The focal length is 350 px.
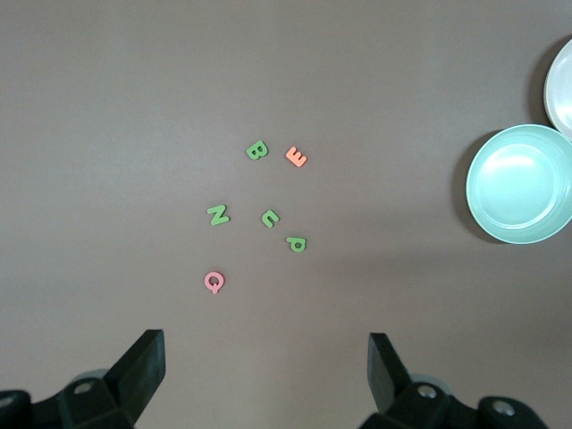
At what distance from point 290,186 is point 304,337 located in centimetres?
27.1

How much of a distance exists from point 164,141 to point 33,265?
0.321 meters

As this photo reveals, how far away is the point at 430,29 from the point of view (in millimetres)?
569

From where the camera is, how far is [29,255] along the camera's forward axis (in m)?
0.602

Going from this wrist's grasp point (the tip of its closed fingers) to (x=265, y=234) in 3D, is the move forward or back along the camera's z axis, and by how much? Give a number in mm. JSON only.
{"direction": "forward", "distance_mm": 438}

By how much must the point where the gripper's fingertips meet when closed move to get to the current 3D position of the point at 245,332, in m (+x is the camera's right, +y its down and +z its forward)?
(-0.067, 0.143, 0.456)

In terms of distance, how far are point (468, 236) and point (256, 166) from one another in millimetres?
390

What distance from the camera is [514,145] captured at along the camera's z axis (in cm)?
58.0

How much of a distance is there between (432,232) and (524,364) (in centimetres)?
30.3

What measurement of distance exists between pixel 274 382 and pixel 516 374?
1.454ft

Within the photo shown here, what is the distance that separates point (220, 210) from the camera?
1.943 ft

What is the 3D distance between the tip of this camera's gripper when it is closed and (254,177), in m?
0.450

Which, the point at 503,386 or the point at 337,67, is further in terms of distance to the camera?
the point at 503,386

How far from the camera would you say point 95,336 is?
619 mm

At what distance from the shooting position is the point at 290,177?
0.592 metres

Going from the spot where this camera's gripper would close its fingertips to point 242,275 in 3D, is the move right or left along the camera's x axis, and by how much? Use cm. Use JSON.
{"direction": "left", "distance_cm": 7.1}

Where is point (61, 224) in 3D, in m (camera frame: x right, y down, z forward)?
(-0.396, 0.011, 0.598)

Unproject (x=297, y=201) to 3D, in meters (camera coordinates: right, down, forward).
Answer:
(0.014, -0.029, 0.596)

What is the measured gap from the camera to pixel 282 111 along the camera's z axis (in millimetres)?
581

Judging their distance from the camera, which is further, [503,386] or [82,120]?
[503,386]

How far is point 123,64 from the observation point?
0.571 meters

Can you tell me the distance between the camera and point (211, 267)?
1.993 ft

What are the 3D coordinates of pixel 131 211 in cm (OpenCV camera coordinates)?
(-27.1, -1.2, 59.6)

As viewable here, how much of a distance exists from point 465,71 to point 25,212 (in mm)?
788

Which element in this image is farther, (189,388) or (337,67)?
(189,388)
